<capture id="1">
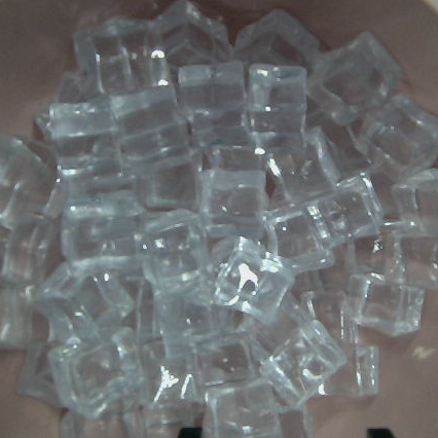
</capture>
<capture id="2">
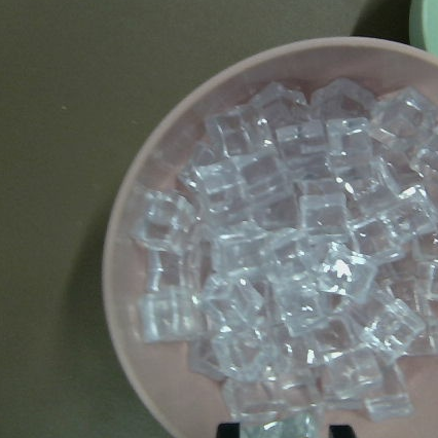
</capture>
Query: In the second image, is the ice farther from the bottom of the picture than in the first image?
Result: No.
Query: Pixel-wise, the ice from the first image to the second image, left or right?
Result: Left.
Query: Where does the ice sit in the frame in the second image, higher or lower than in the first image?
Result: Lower.
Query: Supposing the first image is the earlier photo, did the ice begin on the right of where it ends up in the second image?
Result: Yes.
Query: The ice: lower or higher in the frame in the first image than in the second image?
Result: Higher.
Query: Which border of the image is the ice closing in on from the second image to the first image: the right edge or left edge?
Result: Right edge.
